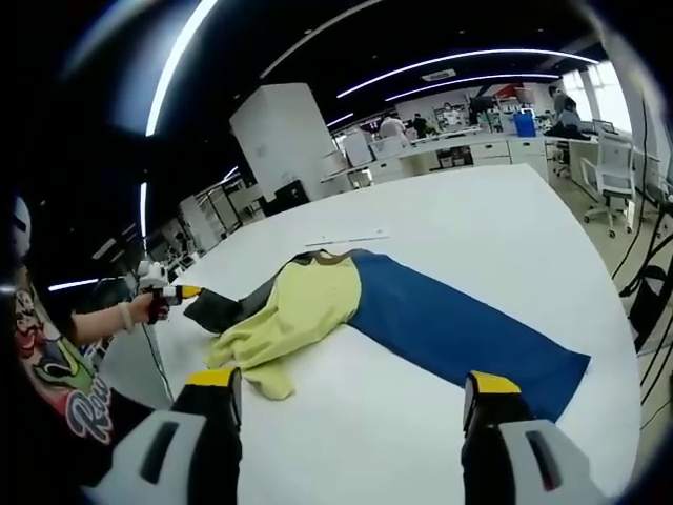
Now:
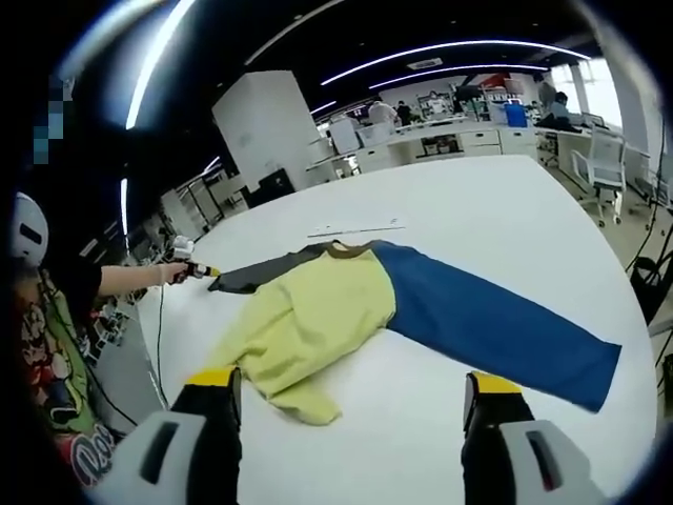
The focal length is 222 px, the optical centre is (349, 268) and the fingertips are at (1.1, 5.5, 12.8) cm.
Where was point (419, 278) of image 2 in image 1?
[386, 282]
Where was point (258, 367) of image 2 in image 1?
[241, 348]
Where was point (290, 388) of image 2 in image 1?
[259, 366]
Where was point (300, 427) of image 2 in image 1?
[262, 401]
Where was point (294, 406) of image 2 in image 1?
[259, 381]
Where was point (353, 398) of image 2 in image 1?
[309, 380]
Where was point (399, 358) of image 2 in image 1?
[352, 350]
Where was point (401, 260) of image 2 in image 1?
[374, 266]
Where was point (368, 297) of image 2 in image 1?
[336, 296]
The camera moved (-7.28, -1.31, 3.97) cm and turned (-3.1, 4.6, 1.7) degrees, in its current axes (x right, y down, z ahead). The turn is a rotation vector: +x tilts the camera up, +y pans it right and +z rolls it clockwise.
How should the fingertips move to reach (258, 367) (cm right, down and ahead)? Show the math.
Match in image 1: (241, 348)
Lens distortion: too large to triangulate
Depth by eye ≈ 25.8 cm
Right of the camera ≈ -12.2 cm
Down from the camera ≈ 13.2 cm
From the fingertips = (right, down, depth) − fingertips = (-12.2, 13.2, 25.8) − (1.1, 5.5, 12.8) = (-13.3, 7.7, 13.0) cm
If I closed now, would that point be between the fingertips? no
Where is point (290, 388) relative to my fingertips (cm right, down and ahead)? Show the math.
Match in image 1: (259, 366)
Lens distortion: too large to triangulate
Depth by eye ≈ 22.5 cm
Right of the camera ≈ -6.8 cm
Down from the camera ≈ 14.0 cm
From the fingertips = (right, down, depth) − fingertips = (-6.8, 14.0, 22.5) − (1.1, 5.5, 12.8) = (-7.9, 8.5, 9.7) cm
If I closed now, would that point be between the fingertips? no
